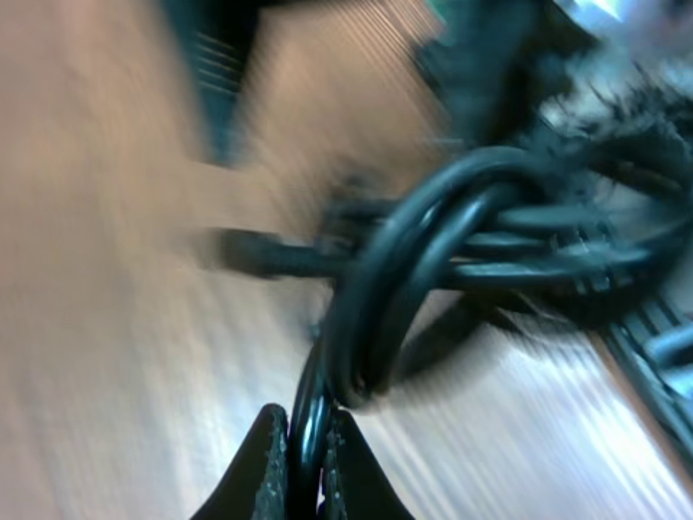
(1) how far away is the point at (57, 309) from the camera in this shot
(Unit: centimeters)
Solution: About 43.5 centimeters from the camera.
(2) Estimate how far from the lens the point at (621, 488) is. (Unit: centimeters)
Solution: 36.5 centimeters, roughly.
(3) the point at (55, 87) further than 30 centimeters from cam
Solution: Yes
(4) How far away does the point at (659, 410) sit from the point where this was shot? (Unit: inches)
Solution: The depth is 14.9 inches.
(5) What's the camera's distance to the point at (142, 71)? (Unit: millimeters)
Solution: It's roughly 555 millimeters from the lens.
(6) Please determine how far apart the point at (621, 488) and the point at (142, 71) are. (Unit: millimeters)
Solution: Close to 638 millimeters.
